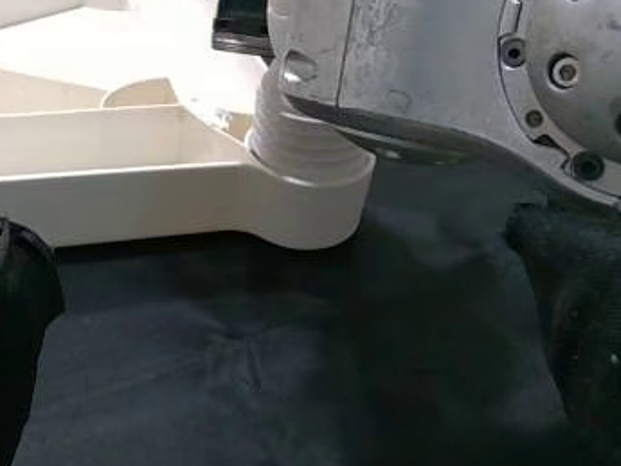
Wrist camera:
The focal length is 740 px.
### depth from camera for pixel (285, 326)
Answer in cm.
Maybe 26.4 cm.

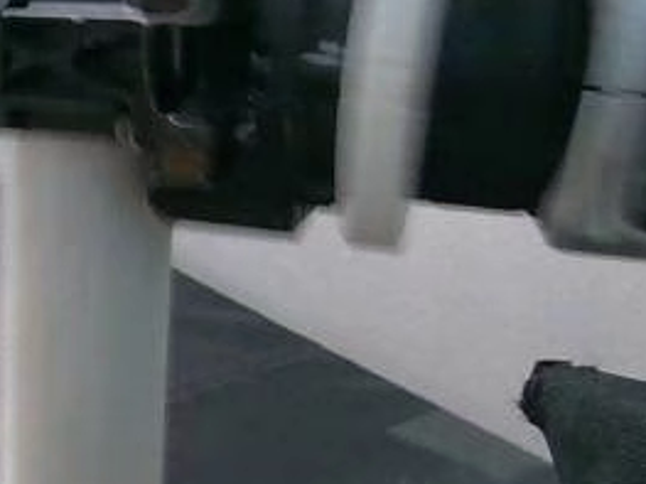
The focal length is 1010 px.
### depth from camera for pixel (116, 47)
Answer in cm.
Maybe 14.4 cm.

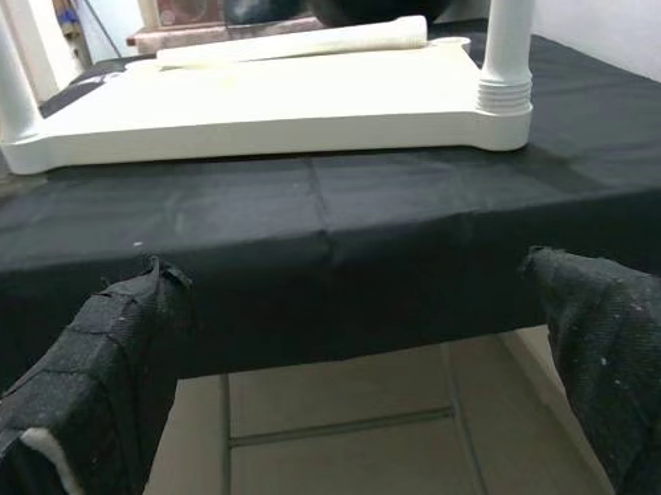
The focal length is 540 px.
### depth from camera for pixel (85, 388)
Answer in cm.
Maybe 6.6 cm.

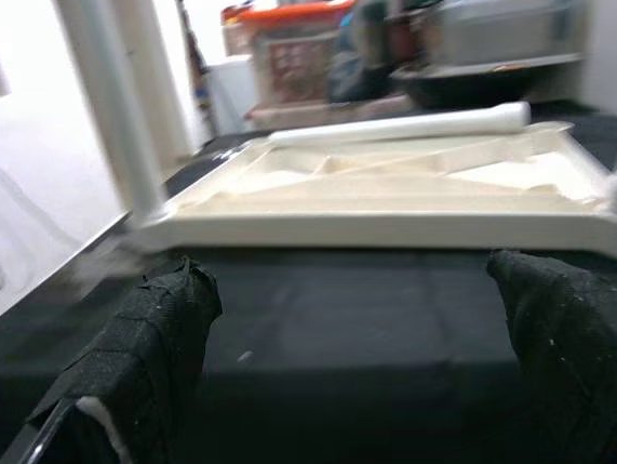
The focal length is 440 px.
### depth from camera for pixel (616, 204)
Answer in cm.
Maybe 34.4 cm.

